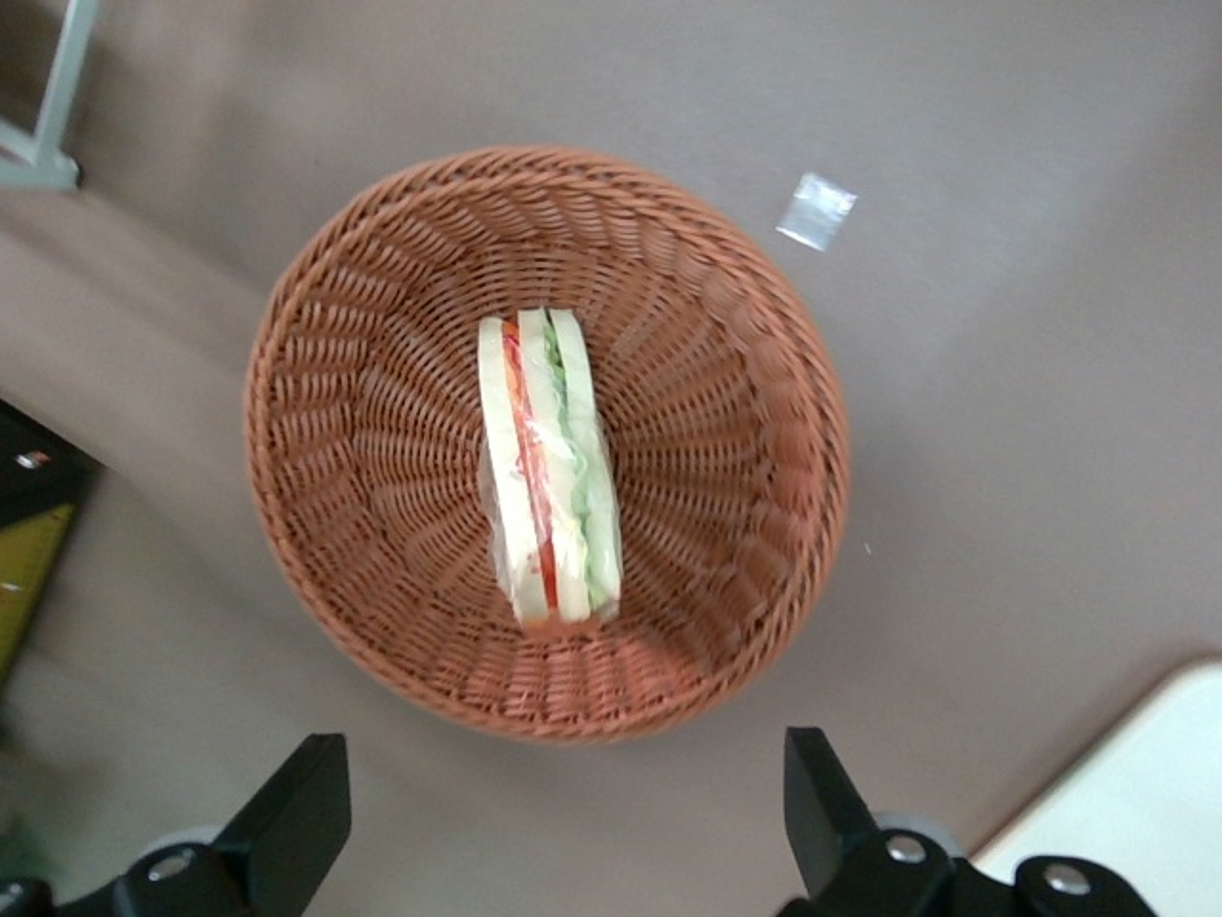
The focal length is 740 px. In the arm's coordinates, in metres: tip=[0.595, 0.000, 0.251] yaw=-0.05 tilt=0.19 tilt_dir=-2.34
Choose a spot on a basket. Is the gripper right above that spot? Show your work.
Basket: pixel (766, 381)
Spot straight below the gripper: (647, 433)
Error right in the picture ~ 0.059 m
Error up in the picture ~ 0.029 m
Picture right, in the arm's axes = (cos(yaw), sin(yaw)) = (cos(-0.05), sin(-0.05)) = (0.999, -0.050)
Picture up, in the arm's axes = (-sin(yaw), cos(yaw)) = (0.050, 0.999)
Move = error right * picture right + error up * picture up = 0.059 * (0.999, -0.050) + 0.029 * (0.050, 0.999) = (0.060, 0.026) m
Target = tip + move = (0.595, 0.000) + (0.060, 0.026) = (0.655, 0.026) m
Distance to move = sqrt(0.060**2 + 0.026**2) = 0.065 m
Lined up (within 0.02 m)? 0.065 >= 0.02, so no
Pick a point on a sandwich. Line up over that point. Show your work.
Sandwich: pixel (550, 469)
Spot straight below the gripper: (647, 433)
Error right in the picture ~ -0.035 m
Error up in the picture ~ 0.003 m
Picture right, in the arm's axes = (cos(yaw), sin(yaw)) = (cos(-0.05), sin(-0.05)) = (0.999, -0.050)
Picture up, in the arm's axes = (-sin(yaw), cos(yaw)) = (0.050, 0.999)
Move = error right * picture right + error up * picture up = -0.035 * (0.999, -0.050) + 0.003 * (0.050, 0.999) = (-0.035, 0.005) m
Target = tip + move = (0.595, 0.000) + (-0.035, 0.005) = (0.560, 0.005) m
Distance to move = sqrt((-0.035)**2 + 0.005**2) = 0.035 m
Lined up already (within 0.02 m)? 0.035 >= 0.02, so no
